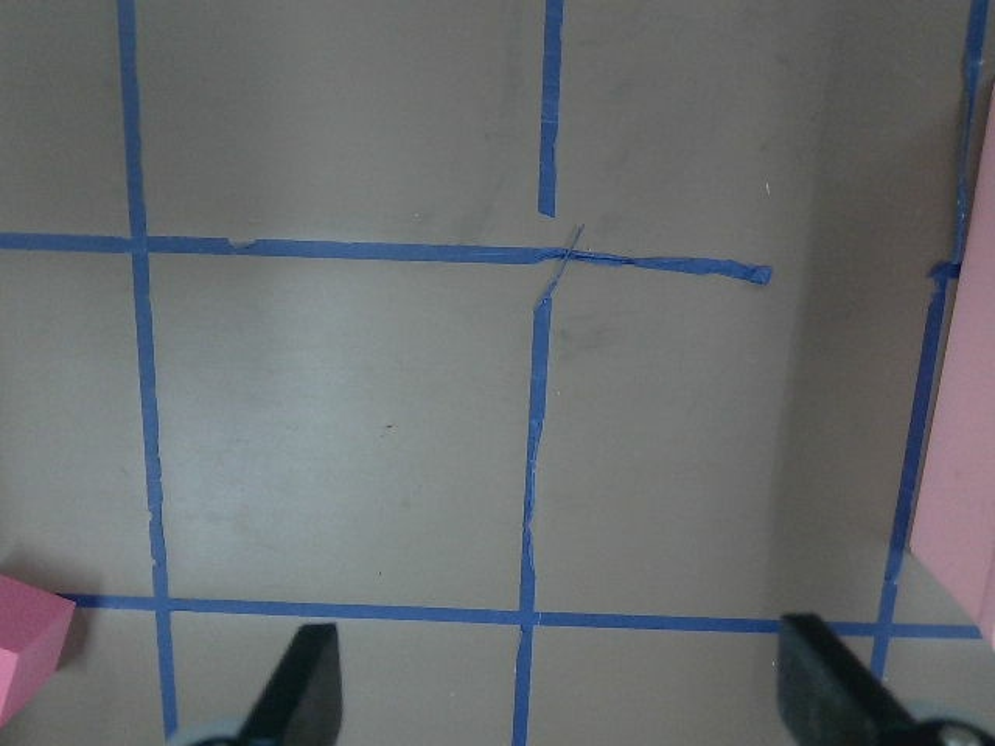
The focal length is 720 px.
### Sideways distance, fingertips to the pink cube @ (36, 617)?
Left: 30.4 centimetres.

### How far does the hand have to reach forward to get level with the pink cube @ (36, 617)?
27.3 centimetres.

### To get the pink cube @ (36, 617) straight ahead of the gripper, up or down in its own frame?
Down.

